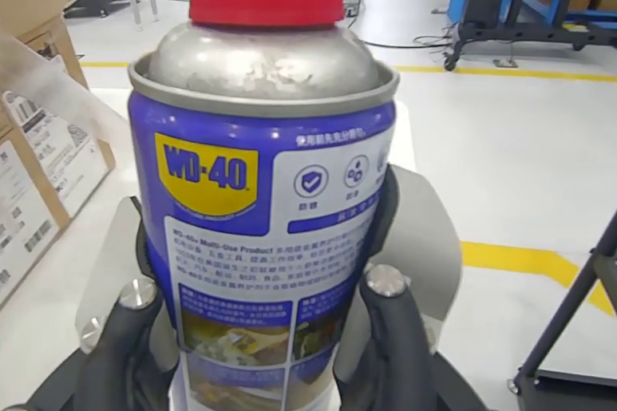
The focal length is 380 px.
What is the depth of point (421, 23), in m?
3.131
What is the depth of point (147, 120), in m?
0.073
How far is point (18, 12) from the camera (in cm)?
25.0
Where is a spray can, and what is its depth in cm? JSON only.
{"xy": [262, 115], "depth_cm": 6.8}
